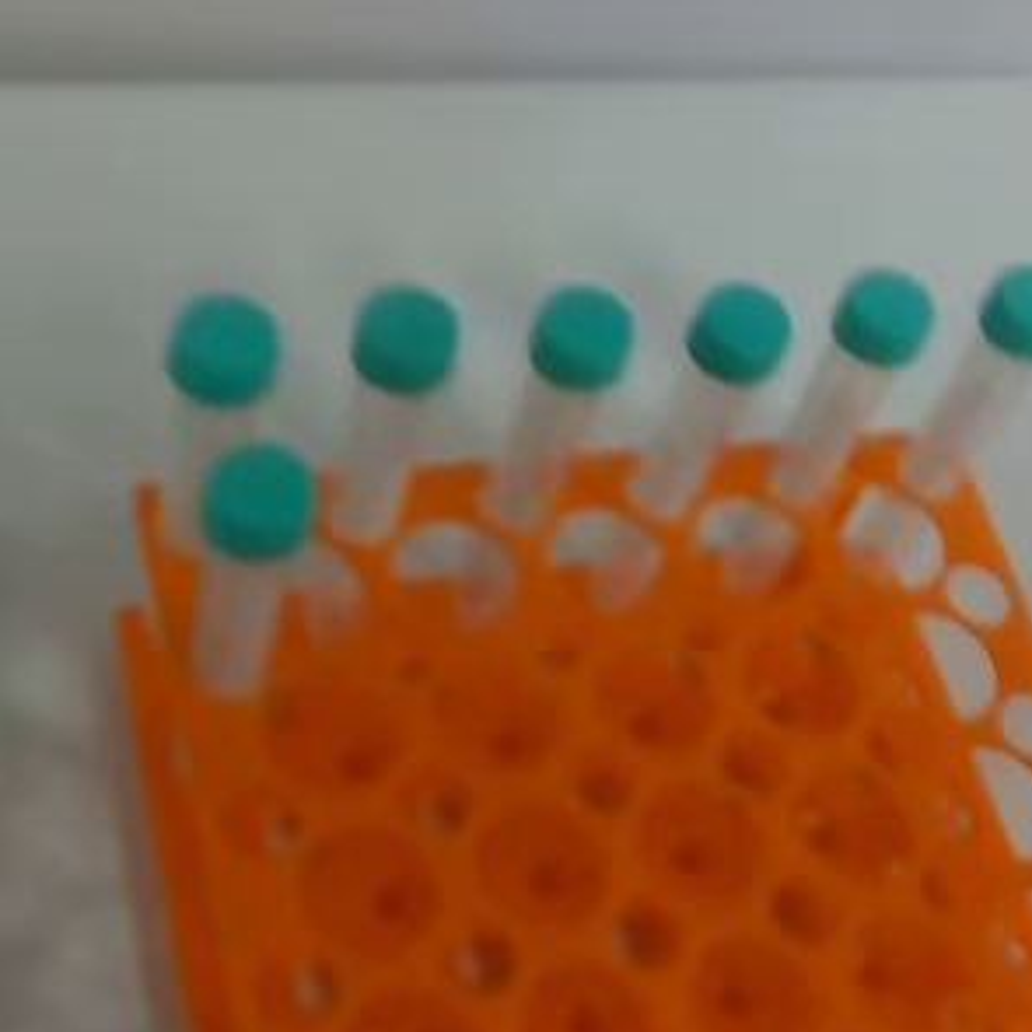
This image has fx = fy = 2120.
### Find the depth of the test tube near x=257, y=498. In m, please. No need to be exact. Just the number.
0.39

